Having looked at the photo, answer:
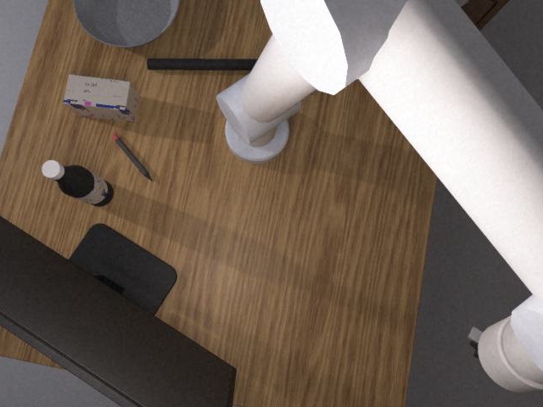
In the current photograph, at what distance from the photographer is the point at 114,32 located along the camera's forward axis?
964 millimetres

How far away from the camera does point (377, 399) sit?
2.874 feet

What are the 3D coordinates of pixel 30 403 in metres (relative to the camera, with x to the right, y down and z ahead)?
(-0.912, 0.756, 1.551)

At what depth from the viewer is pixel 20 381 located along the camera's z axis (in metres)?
1.560

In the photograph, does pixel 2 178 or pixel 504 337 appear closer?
pixel 504 337

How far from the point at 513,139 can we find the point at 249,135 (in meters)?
0.500

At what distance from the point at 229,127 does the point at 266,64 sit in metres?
0.440

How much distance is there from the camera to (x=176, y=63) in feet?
3.076

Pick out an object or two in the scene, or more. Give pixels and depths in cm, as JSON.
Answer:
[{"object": "marker", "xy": [131, 156], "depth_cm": 91.2}, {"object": "bottle", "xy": [79, 183], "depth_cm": 75.1}, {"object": "monitor", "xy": [64, 298], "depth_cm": 55.1}, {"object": "box", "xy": [102, 98], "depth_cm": 86.4}]

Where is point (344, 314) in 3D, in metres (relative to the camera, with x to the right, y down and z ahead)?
(0.153, 0.236, 0.899)

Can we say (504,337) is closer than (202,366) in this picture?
Yes

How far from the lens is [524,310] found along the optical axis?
1.100ft

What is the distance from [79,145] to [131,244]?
0.258 m

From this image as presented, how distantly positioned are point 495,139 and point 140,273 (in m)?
0.756

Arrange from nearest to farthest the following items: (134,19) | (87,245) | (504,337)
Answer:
(504,337) < (87,245) < (134,19)

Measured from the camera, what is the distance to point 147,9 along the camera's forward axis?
0.976m

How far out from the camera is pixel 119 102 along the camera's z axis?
865 mm

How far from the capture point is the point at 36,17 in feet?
5.858
